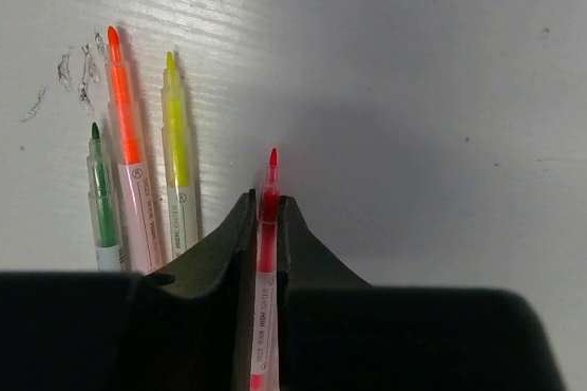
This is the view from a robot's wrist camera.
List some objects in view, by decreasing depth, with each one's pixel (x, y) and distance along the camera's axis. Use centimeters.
orange highlighter: [144, 241]; 15.7 cm
yellow highlighter: [184, 223]; 15.5 cm
green highlighter: [102, 199]; 15.1 cm

